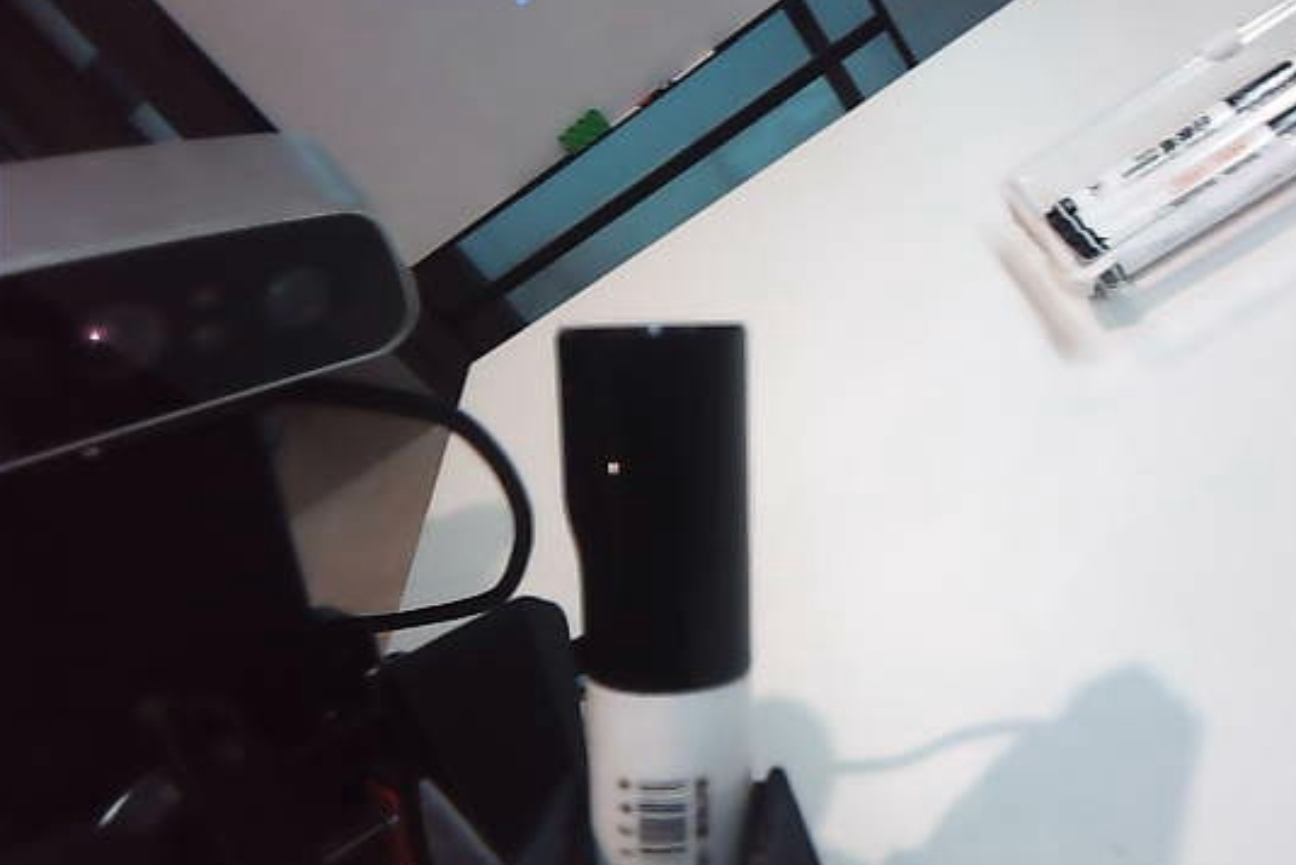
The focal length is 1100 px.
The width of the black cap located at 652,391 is 0.015 m.
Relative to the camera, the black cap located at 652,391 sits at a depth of 0.088 m.
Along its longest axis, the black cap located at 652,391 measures 0.030 m.
